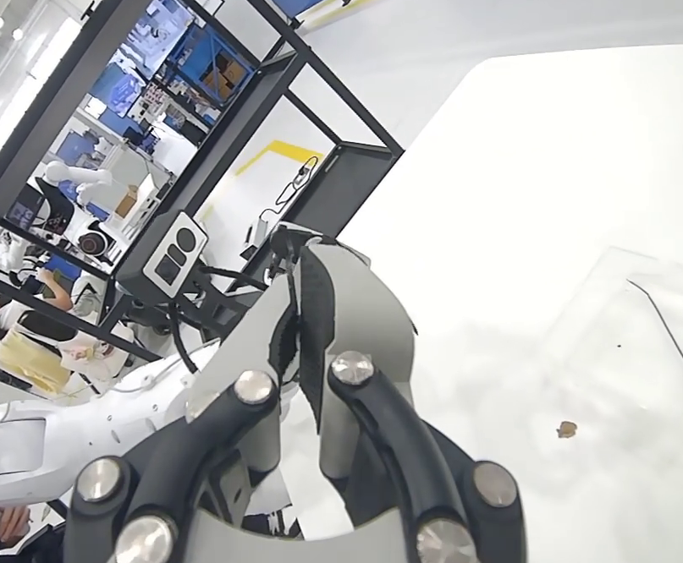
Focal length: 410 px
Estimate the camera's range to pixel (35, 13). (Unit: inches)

159.0 in.

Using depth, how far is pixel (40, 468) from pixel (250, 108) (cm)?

80.4 cm.

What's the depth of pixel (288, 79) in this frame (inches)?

33.9 in.

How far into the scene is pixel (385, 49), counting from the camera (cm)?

273.3 cm.

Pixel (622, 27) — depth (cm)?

136.3 cm.

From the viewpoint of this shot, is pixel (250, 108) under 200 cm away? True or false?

True.

